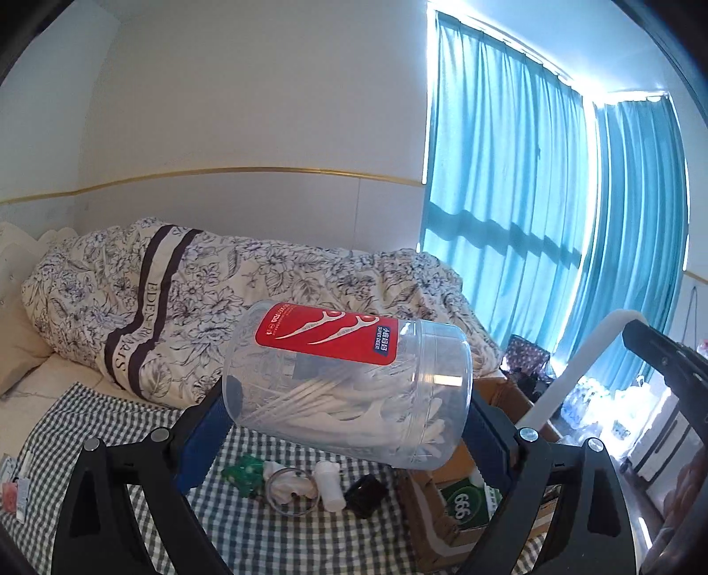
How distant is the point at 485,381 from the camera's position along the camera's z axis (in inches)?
17.26

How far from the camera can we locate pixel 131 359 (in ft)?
1.60

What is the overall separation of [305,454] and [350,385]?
1.488 ft

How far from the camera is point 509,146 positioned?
48.49 inches

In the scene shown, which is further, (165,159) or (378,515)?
(165,159)

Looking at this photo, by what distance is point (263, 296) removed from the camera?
774mm

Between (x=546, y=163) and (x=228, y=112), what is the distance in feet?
6.41

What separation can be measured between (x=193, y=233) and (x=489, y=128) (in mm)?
1637

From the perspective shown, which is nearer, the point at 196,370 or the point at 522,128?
the point at 196,370

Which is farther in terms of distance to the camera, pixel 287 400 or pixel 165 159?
pixel 165 159

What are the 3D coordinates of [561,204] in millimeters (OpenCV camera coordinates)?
(1538, -703, 1371)

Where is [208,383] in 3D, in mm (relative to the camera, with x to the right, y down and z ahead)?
(-287, 170, 515)

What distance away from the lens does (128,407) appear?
45.1cm

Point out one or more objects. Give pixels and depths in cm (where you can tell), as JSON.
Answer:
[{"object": "green packet", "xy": [243, 475], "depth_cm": 37.1}, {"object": "checked cloth", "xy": [110, 411]}, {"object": "small white bottle", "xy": [329, 484], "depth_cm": 35.6}, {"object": "clear plastic jar", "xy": [347, 382]}, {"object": "open cardboard box", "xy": [425, 508], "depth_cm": 26.0}]

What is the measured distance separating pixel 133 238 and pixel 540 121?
91.81 inches

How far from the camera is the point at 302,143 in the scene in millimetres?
1108

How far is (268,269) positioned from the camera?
2.690ft

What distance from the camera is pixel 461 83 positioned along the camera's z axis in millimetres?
1073
